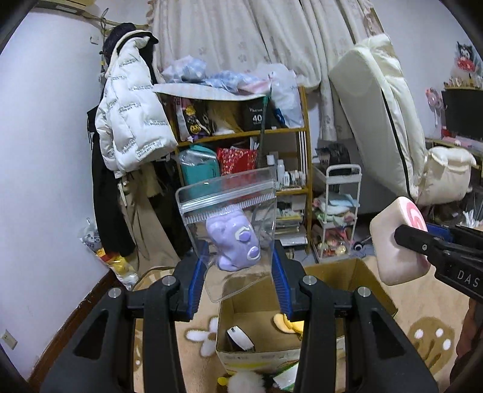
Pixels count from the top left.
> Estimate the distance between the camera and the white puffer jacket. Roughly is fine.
58 cm
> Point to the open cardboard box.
<350, 272>
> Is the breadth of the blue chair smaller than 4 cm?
not in this picture
